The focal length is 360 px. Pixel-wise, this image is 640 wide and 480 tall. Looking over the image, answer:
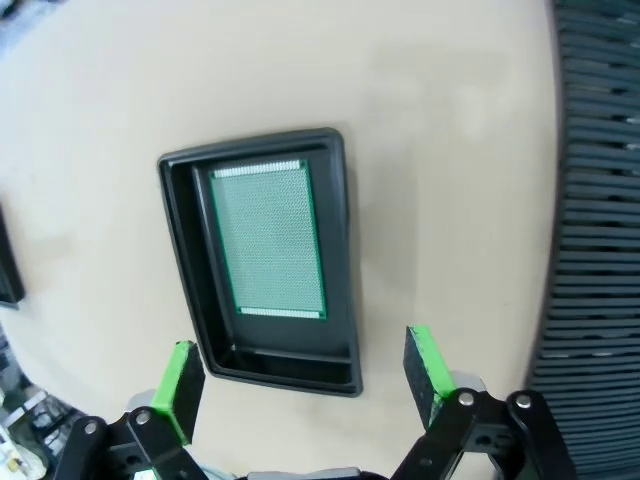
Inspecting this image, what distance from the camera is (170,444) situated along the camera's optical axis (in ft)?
0.258

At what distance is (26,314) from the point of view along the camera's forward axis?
1.503 feet

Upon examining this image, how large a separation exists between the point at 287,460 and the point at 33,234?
431 millimetres

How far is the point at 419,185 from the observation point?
0.221 metres

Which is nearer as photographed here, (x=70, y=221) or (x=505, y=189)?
(x=505, y=189)

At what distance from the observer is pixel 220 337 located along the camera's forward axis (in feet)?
0.978

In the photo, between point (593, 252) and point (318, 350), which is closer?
point (593, 252)

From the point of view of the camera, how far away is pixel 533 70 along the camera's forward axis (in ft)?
0.571

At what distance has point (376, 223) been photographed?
0.782 feet

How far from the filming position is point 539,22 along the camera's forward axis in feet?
0.529

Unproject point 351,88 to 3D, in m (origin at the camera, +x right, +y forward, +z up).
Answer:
(0.018, 0.213, 0.100)

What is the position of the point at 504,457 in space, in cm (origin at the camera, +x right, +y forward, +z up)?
(5.4, 8.5, -6.2)

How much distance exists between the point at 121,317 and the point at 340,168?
30.7 centimetres

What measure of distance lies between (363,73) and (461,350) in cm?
20.6

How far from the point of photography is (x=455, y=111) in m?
0.199

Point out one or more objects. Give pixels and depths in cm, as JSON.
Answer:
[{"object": "board", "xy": [265, 241], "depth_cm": 26.7}]

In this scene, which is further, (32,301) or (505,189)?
(32,301)

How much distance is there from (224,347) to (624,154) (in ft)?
1.101
